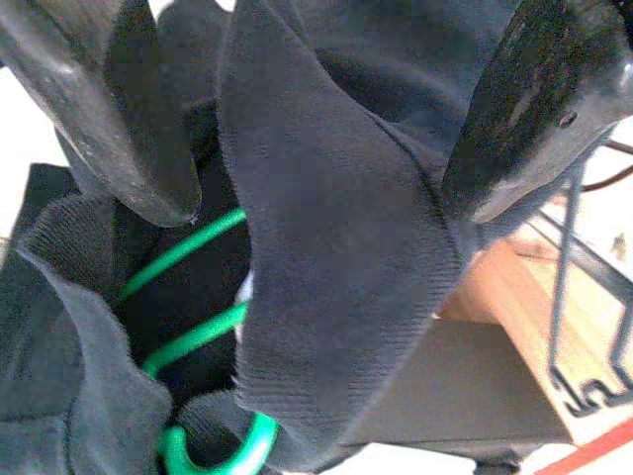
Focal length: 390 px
Quick one: the spot at x=334, y=225 or the spot at x=161, y=108, which is farther out from the camera?
spot at x=334, y=225

Which is nearer in depth, the spot at x=527, y=21 or the spot at x=244, y=155?
spot at x=527, y=21

Can you tell how far the spot at x=252, y=381 is from the camera (centimeters)? No need to be exact.
8

Please tell me the depth of the spot at x=341, y=365 as seen from the camera. Use centimeters. No need to be exact.
9

What's the depth of the spot at x=328, y=257 in this frame (centimeters)? No need to be exact.
10

